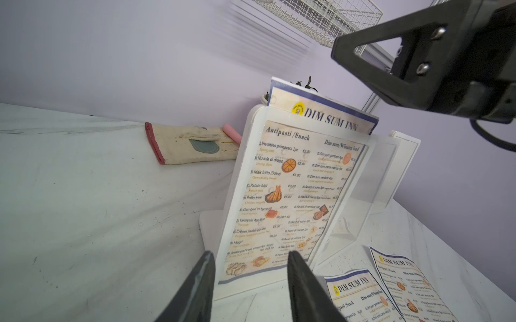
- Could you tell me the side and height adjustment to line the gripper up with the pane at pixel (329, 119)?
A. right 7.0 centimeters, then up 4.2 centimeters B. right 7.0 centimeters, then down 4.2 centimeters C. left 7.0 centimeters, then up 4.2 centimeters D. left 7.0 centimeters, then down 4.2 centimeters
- A.
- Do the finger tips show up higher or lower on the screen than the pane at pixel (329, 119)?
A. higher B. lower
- B.
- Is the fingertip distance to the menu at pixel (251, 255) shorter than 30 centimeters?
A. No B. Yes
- B.
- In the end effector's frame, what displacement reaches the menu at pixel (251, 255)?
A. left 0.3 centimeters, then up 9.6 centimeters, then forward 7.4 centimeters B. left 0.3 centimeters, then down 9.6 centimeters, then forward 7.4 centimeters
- B.
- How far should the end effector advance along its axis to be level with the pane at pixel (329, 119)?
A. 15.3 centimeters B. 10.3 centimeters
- B.
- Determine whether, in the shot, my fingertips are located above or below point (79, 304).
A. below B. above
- B.
